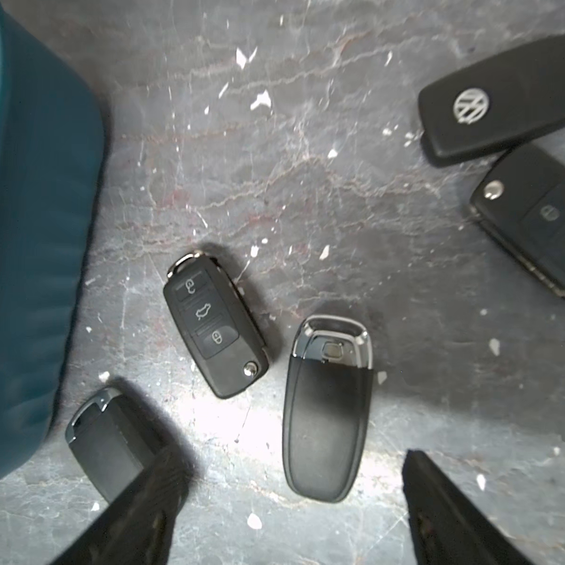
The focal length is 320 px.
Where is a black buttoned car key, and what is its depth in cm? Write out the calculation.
Position in the image: (213, 320)
Edge pixels: (180, 258), (248, 386)
Apparent span = sqrt((248 - 180)^2 + (386 - 258)^2) = 145 px
True span ≈ 6.9 cm
Distance from the camera = focal length * true span / apparent span = 320 * 6.9 / 145 = 15.2 cm
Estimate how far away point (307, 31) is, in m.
0.161
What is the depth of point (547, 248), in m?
0.126
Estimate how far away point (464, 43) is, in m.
0.145
